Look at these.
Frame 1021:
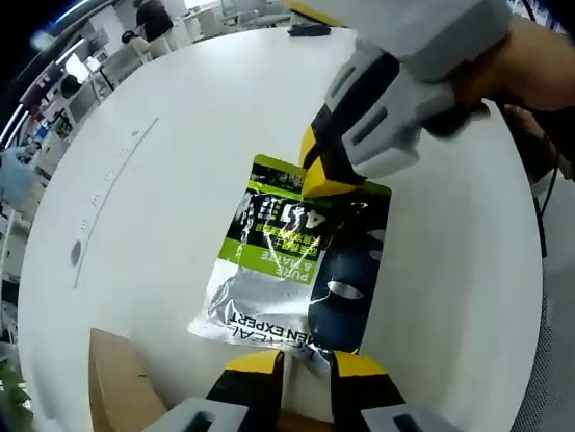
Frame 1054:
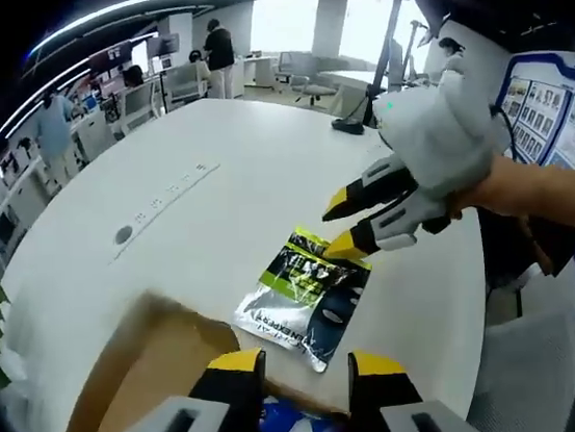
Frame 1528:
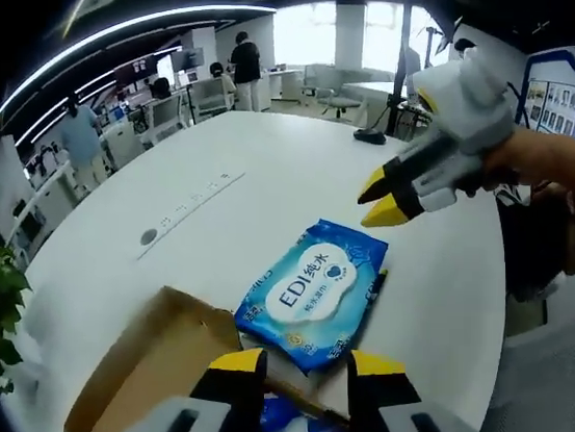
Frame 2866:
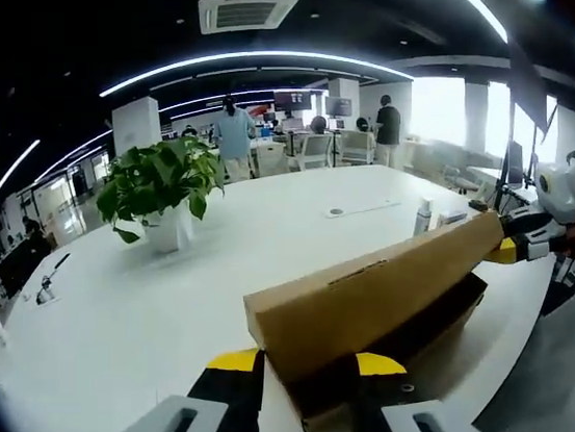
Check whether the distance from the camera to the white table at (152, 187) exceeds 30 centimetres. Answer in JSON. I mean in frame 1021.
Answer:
{"result": false}
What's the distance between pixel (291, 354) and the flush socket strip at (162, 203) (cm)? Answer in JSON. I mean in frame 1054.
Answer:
{"result_cm": 33.9}
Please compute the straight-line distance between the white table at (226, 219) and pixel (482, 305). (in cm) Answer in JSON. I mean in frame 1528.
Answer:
{"result_cm": 43.7}
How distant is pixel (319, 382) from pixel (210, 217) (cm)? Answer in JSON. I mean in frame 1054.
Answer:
{"result_cm": 28.1}
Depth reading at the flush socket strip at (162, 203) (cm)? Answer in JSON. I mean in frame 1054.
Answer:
{"result_cm": 36.6}
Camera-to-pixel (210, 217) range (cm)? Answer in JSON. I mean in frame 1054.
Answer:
{"result_cm": 33.9}
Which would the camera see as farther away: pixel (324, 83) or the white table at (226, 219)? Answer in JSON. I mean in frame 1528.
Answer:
{"result": "pixel (324, 83)"}
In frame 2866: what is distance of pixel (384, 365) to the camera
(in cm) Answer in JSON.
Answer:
{"result_cm": 7.2}
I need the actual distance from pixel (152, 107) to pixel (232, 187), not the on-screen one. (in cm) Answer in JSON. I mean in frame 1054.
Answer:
{"result_cm": 229.9}
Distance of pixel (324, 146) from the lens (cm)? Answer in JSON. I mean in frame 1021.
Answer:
{"result_cm": 13.2}
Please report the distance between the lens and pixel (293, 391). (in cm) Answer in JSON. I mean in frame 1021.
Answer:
{"result_cm": 11.5}
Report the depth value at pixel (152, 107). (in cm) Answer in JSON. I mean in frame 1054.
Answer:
{"result_cm": 182.8}
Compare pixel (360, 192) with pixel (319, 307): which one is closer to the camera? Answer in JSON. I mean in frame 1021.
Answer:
{"result": "pixel (319, 307)"}
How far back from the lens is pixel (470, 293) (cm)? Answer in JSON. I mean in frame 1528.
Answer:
{"result_cm": 21.9}
